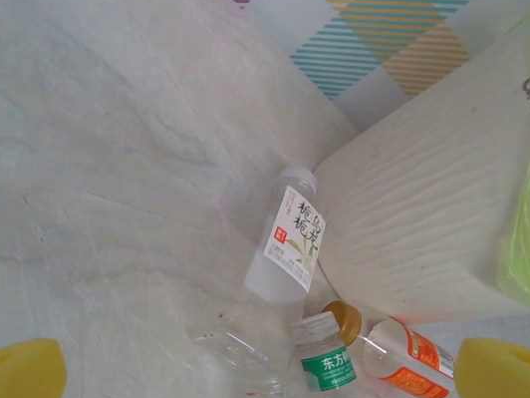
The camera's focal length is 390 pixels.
Prompt: quick check: the green-labelled bottle at 330,355 left or right of the tool tip
Response: Right

Prompt: Camera distance of the white-labelled bottle at 291,234 in cm? Roughly is fine.
Response: 33 centimeters

Prompt: Looking at this frame, should the TCP go left to align with the white-labelled bottle at 291,234? Reply YES or NO.
Response: NO

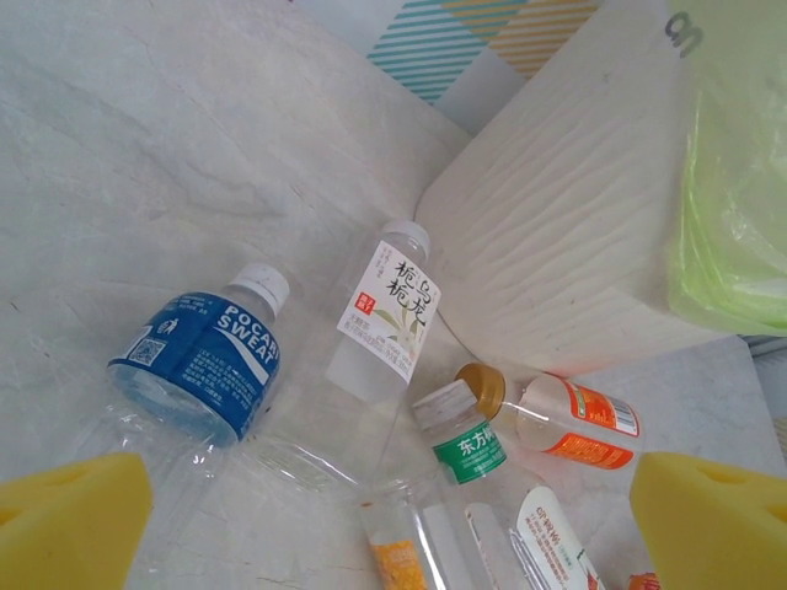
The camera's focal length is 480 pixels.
Prompt: quick check: the bin at 552,234 left or right of the tool tip
Response: Right

Prompt: Camera distance of the bin at 552,234 in cm? Roughly is fine.
Response: 30 centimeters

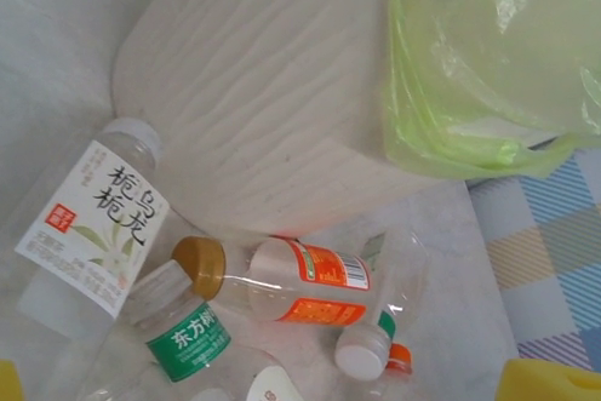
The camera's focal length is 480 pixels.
Prompt: quick check: the gold cap at 201,267 left or right of the tool tip
Response: Left

Prompt: Camera distance of the gold cap at 201,267 in cm? Roughly is fine.
Response: 28 centimeters

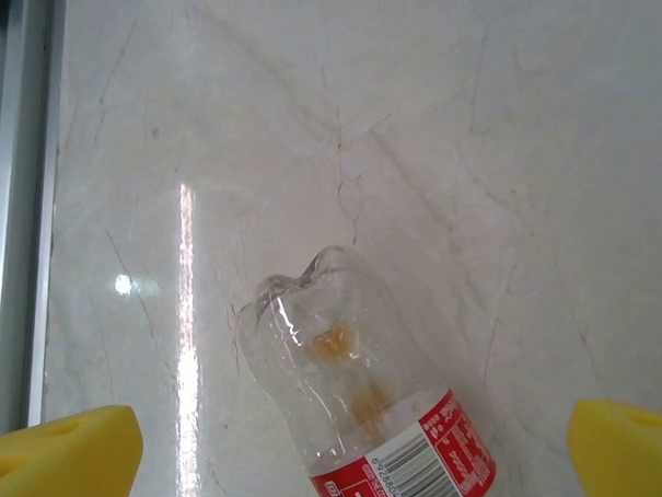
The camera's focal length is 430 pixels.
Prompt: Camera distance of the red-labelled bottle at 368,416 in cm? Roughly is fine.
Response: 14 centimeters

